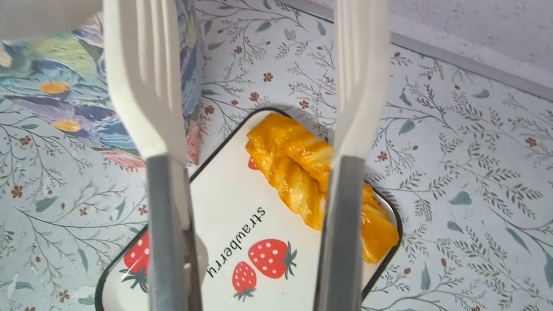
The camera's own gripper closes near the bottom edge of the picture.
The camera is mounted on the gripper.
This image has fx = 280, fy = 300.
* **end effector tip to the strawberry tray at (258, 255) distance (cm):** 30
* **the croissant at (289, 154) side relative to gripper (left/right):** right
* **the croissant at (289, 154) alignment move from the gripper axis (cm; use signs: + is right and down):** 4, 9
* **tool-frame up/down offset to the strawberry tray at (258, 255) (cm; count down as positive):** 20
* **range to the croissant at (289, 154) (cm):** 39
